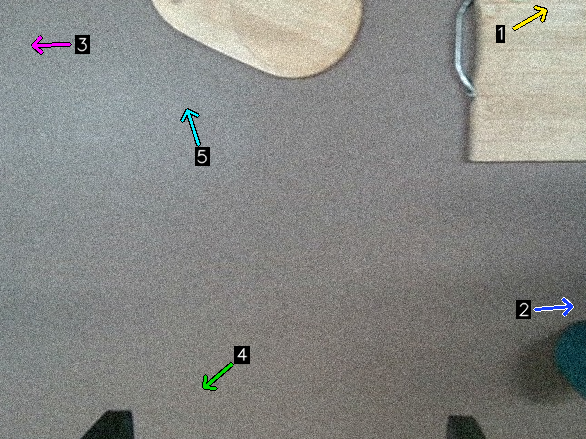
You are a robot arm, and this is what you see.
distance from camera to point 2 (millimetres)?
566 millimetres
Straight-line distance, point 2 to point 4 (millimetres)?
422 millimetres
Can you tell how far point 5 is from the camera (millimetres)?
566 millimetres
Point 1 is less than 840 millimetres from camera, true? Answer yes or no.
yes
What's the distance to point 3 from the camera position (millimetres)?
568 millimetres
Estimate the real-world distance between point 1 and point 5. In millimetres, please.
372 millimetres
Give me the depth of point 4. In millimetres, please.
603 millimetres
